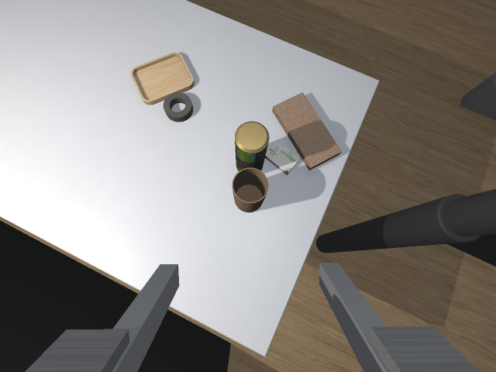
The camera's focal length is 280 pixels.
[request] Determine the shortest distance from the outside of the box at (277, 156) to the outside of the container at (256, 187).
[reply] 6 cm.
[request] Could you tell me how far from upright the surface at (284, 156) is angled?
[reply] 90°.
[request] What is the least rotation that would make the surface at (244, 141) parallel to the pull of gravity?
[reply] 89°.
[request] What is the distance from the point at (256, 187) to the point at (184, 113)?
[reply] 20 cm.
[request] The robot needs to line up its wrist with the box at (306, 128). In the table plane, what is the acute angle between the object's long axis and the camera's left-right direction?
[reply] 62°.
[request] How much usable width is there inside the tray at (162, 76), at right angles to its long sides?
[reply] 8 cm.
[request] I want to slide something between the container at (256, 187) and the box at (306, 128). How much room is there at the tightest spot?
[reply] 10 cm.
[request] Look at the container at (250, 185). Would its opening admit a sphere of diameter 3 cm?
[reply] Yep.
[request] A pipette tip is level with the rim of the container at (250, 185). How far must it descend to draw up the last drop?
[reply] 9 cm.
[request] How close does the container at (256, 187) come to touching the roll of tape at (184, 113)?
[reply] 18 cm.
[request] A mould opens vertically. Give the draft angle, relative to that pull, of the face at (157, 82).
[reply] 90°.
